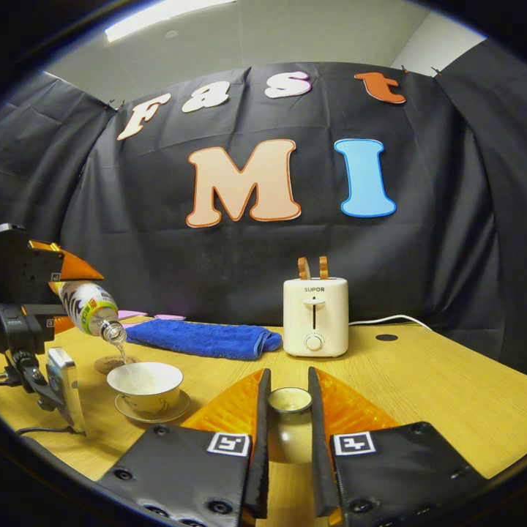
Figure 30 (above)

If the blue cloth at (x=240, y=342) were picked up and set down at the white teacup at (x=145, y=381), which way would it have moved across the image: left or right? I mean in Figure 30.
Left.

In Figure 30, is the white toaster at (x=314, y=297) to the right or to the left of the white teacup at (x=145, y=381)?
Right.

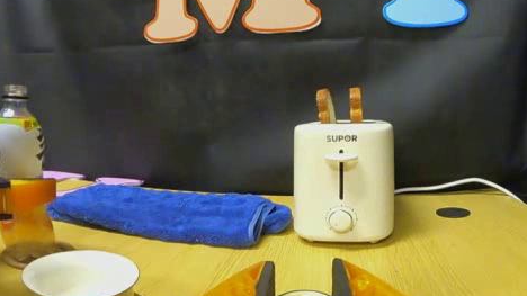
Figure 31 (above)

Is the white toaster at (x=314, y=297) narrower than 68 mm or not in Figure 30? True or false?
False.

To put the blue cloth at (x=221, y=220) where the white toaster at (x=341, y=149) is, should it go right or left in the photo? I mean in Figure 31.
Right.

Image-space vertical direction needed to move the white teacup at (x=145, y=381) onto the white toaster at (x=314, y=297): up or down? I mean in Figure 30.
Up.

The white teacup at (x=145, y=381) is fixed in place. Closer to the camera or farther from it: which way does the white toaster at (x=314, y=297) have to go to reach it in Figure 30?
Closer.

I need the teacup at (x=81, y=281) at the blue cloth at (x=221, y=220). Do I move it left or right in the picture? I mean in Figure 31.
Right.

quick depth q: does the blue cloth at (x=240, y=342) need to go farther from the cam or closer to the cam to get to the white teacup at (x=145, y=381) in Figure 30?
Closer.

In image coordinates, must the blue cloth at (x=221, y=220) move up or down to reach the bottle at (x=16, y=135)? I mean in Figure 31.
Up.

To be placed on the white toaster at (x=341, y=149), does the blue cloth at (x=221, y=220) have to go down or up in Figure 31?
Up.

